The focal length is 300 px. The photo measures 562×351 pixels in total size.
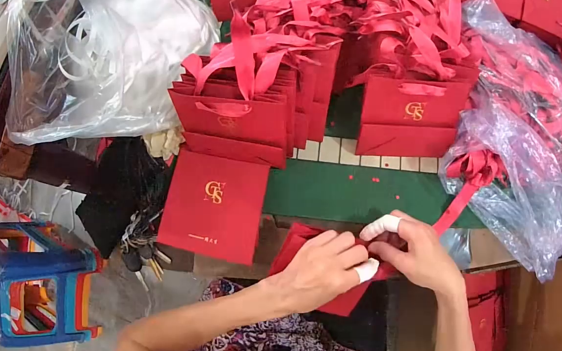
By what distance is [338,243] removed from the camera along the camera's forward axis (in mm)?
319

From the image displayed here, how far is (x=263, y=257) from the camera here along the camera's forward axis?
42.9 centimetres

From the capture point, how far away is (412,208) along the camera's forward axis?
16.17 inches

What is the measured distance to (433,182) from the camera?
1.371ft

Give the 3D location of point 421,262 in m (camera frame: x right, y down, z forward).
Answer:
(0.158, 0.104, 0.313)

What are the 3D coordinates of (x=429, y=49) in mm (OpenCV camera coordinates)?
(170, -147, 301)

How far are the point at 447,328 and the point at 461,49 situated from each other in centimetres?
35.4

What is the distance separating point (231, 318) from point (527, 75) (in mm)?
546

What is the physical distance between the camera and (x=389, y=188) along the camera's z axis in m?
0.42

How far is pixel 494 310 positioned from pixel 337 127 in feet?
2.25

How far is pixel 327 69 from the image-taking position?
14.78 inches

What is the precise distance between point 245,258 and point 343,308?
0.549 feet

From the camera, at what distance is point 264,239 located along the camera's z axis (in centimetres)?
43.0

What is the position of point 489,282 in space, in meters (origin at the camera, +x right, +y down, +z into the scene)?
(0.549, 0.313, 0.647)

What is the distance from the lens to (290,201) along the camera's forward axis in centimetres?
43.8

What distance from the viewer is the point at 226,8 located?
18.36 inches

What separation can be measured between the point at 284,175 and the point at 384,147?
153 millimetres
